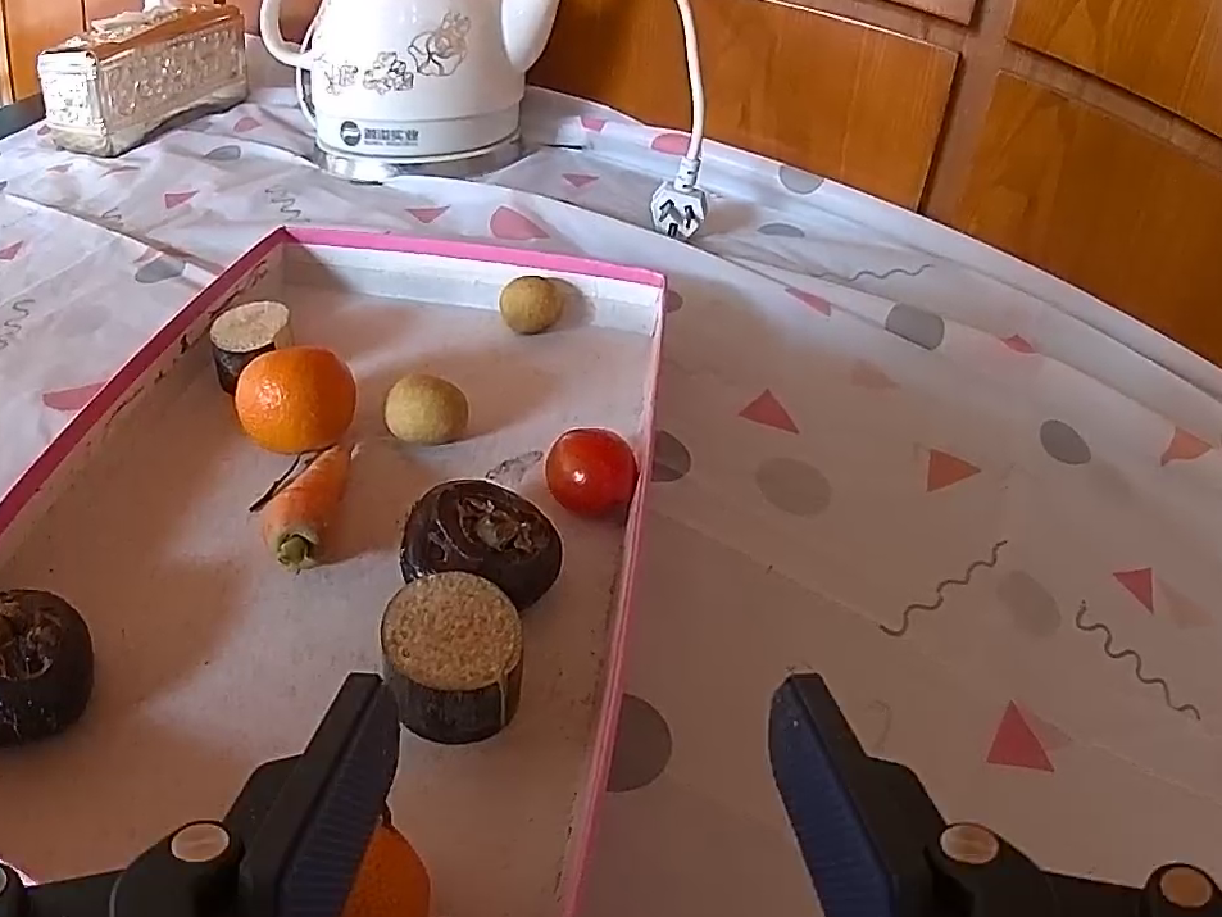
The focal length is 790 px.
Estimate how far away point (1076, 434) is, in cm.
33.8
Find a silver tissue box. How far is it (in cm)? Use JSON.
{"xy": [139, 71], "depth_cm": 51.4}
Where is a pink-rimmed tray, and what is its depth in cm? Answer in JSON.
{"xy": [225, 656], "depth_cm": 20.0}
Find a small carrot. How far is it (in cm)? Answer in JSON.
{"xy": [295, 516], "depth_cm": 21.6}
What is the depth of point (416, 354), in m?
0.32
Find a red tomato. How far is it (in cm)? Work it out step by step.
Pixel: (587, 470)
Edge pixels: (545, 472), (637, 472)
Apparent size = 637 − 545 = 92 px
True size ≈ 2.9 cm
Distance = focal length × true size ÷ apparent size = 790 × 2.9 ÷ 92 = 24.9 cm
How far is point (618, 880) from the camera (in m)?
0.17
